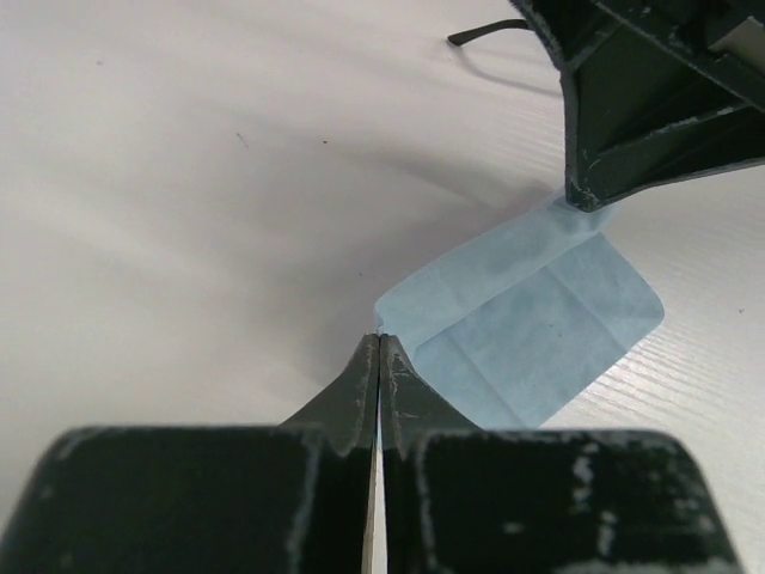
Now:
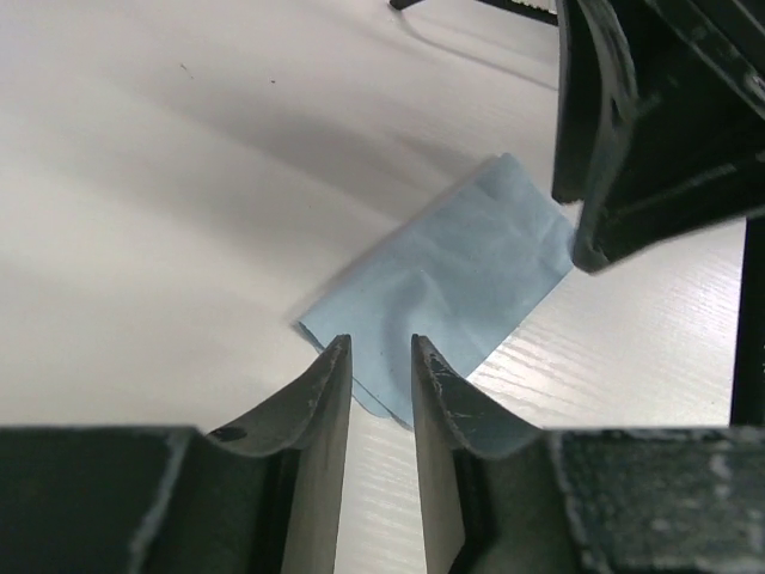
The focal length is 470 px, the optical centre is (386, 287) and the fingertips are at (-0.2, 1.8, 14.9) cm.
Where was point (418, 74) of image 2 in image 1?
[479, 116]
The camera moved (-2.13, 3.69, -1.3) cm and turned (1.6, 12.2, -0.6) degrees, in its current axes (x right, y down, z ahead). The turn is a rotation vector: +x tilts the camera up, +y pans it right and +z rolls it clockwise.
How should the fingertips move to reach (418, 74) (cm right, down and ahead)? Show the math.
Match in image 1: (479, 116)
Lens distortion: small
With the camera's turn undone = (479, 116) rotated by (-1.6, -12.2, 0.6) degrees = (379, 134)
Parallax in y = 134 - 74 = 60 px
Pixels from centre = 134 - 287 = -153 px
Depth = (focal length * move down - pixels from centre * move ahead) / parallax = (470 * 3.69 - (-153) * (-1.3)) / 60 = (1734.3 - 198.9) / 60 = 1535.4 / 60 = 25.6 cm
Right of the camera = (x - centre x) * depth / focal length = (418 - 386) * 25.6 / 470 = 1.7 cm
Down from the camera = (y - centre y) * depth / focal length = (74 - 287) * 25.6 / 470 = -11.6 cm
Offset = (right, down, depth) - fingertips = (1.7, -11.6, 25.6) - (-0.2, 1.8, 14.9) = (1.9, -13.4, 10.7) cm
Would the fingertips close on that exact spot? no
